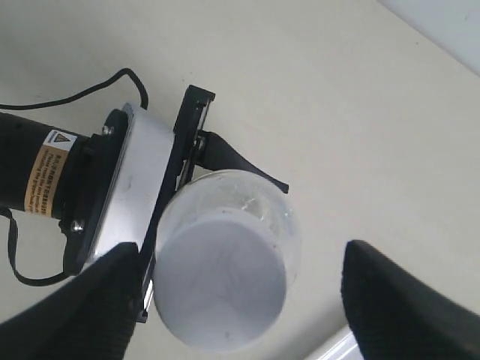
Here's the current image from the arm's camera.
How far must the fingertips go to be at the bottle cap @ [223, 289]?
Approximately 1.6 cm.
